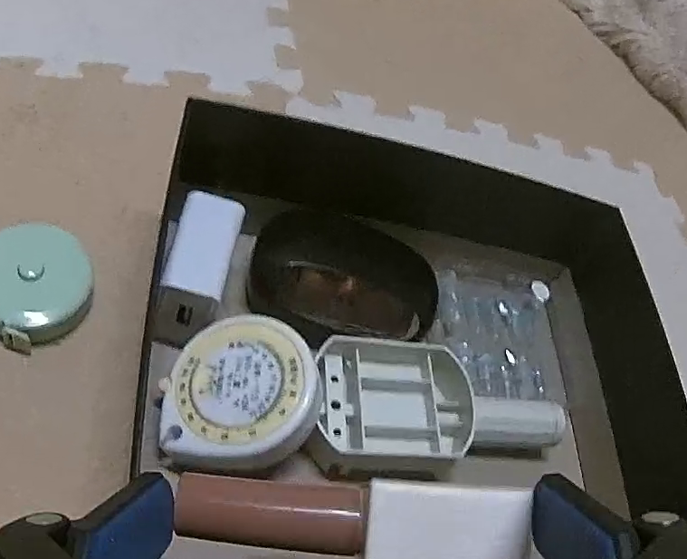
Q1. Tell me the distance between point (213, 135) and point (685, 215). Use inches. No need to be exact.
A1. 15 inches

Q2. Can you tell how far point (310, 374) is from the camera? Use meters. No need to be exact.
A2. 0.22 meters

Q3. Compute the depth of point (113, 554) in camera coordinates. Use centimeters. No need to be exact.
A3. 11 centimeters

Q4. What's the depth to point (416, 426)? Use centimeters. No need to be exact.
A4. 25 centimeters

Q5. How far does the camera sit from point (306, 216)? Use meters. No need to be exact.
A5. 0.28 meters

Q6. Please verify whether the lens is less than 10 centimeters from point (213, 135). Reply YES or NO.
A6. NO

